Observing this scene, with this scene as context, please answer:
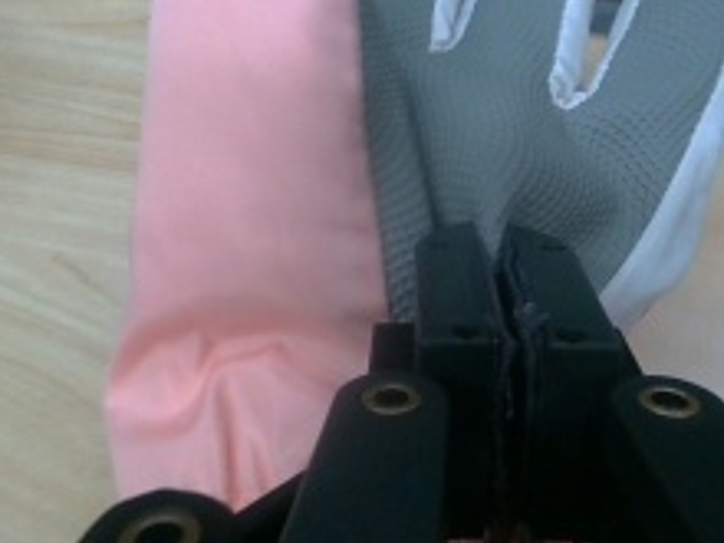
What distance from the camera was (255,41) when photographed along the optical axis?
126mm

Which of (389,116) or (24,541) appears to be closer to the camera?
(389,116)

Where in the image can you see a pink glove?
[251,192]

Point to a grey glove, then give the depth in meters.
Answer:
[544,93], 0.124 meters

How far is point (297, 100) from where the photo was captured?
124 millimetres

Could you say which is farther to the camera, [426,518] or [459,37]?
[459,37]

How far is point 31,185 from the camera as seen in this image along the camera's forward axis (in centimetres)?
27.5

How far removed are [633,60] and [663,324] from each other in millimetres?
106

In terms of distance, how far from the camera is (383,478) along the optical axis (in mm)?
61

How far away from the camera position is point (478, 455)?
79mm

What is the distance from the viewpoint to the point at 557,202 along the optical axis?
4.53 inches

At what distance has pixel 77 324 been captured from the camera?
24.2 cm

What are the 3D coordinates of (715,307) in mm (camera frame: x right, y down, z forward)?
(106, 11, 207)

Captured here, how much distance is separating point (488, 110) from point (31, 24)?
0.891 ft

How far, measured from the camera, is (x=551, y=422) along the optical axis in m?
0.078

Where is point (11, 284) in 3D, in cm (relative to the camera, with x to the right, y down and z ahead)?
(-12.0, 0.4, 25.5)

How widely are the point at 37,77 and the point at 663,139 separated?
26.9 cm

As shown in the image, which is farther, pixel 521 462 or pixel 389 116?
pixel 389 116

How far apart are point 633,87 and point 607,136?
0.038 feet
